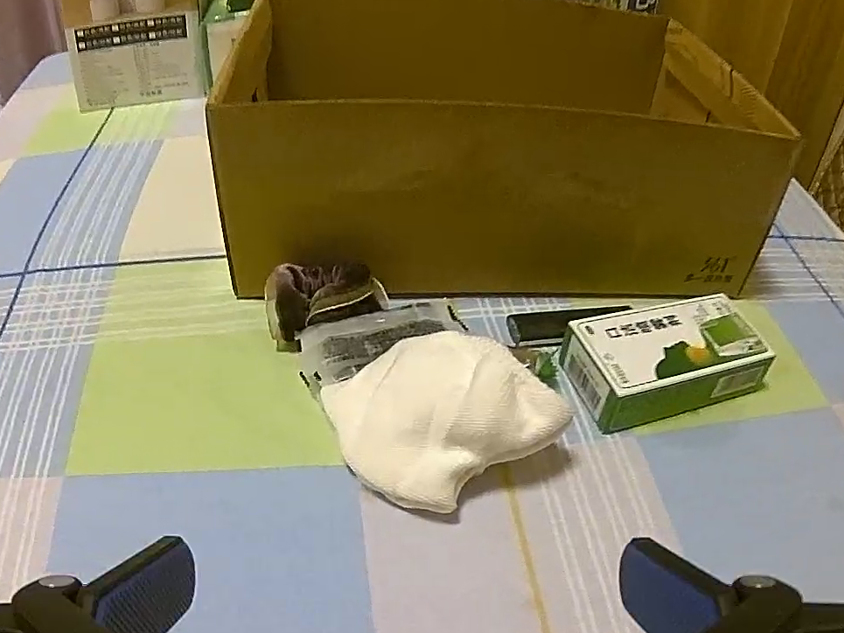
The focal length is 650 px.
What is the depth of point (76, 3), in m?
0.464
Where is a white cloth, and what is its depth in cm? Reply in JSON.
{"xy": [448, 407], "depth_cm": 28.4}
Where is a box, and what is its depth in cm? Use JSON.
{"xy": [462, 142], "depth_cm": 31.2}
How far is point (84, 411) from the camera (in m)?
0.322
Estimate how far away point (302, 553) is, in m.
0.277
